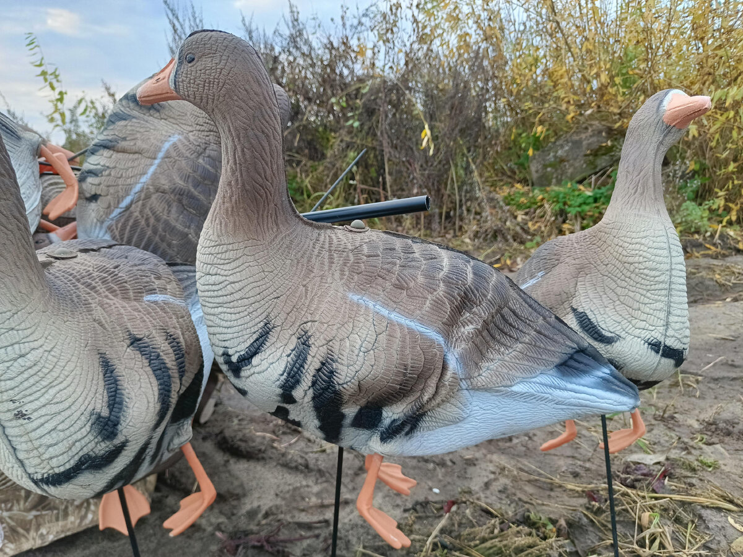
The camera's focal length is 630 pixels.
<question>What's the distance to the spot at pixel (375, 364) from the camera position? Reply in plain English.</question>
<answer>Depth: 70.9 centimeters.</answer>
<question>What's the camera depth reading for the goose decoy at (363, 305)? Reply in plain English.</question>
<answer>I'd estimate 71.9 centimeters.</answer>
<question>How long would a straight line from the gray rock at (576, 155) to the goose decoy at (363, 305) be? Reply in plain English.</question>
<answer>The distance is about 219.7 centimeters.</answer>
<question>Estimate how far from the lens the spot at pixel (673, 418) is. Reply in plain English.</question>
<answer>145.0 centimeters from the camera.</answer>
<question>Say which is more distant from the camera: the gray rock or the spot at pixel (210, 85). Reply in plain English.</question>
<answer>I'd go with the gray rock.</answer>
